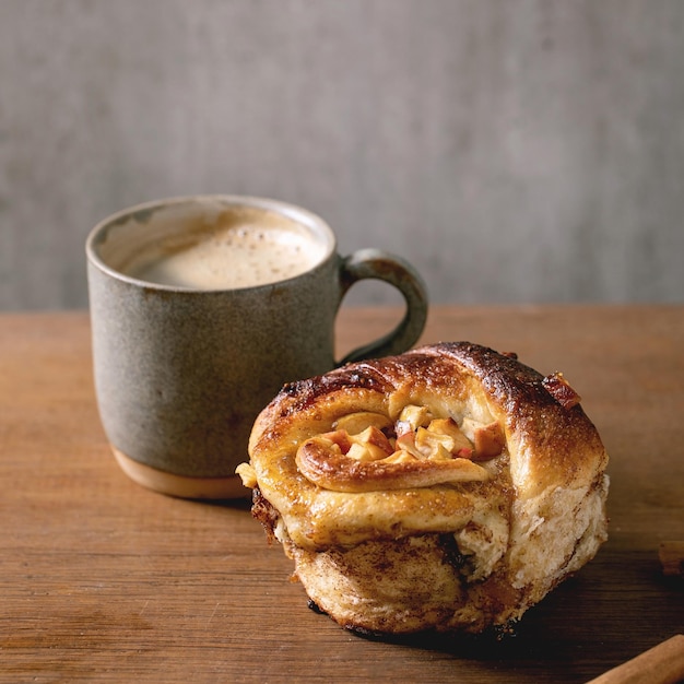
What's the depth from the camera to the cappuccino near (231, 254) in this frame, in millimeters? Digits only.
529
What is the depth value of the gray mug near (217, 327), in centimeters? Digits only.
48.0
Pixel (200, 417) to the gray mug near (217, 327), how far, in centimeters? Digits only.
3.2
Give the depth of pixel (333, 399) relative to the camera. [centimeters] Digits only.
44.5
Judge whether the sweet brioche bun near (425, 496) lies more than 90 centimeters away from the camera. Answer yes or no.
no
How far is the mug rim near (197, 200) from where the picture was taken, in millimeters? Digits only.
543
